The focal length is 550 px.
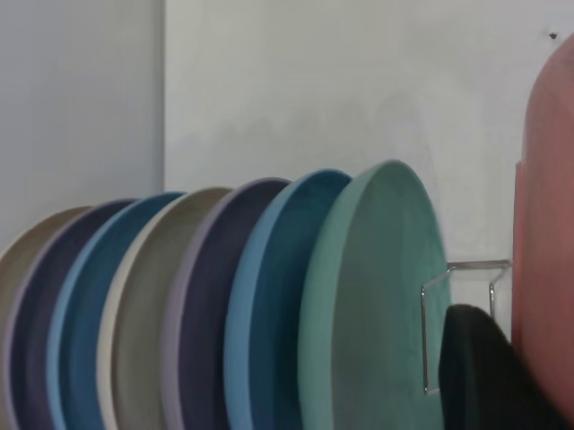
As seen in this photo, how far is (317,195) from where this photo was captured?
1.010ft

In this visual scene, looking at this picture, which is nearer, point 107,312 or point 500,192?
point 107,312

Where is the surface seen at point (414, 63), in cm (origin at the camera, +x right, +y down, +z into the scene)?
(9.4, -12.3, 42.9)

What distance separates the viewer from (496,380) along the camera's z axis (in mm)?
96

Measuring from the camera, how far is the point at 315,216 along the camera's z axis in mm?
306

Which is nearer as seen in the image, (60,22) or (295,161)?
(295,161)

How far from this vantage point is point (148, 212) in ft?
1.072

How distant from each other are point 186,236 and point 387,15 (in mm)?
257

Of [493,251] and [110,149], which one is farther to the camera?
[110,149]

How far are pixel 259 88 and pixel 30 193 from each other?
0.744 feet

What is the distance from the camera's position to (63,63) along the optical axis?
1.694ft

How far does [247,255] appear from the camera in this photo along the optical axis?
251 mm

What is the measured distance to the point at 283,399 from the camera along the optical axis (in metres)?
0.254

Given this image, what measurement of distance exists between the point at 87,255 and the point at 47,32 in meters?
0.306

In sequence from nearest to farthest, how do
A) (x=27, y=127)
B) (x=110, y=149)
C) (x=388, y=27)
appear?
(x=388, y=27)
(x=27, y=127)
(x=110, y=149)

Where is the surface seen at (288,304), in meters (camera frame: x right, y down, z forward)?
(-0.002, 0.040, 0.266)

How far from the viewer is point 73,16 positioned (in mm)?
524

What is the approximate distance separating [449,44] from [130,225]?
0.272m

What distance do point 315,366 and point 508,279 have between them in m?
0.212

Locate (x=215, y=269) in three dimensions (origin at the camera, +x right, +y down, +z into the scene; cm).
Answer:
(-3.8, 2.3, 27.0)

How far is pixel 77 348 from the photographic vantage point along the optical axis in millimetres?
276

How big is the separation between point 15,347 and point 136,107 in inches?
12.57

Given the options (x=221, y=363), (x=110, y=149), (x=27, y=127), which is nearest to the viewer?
(x=221, y=363)
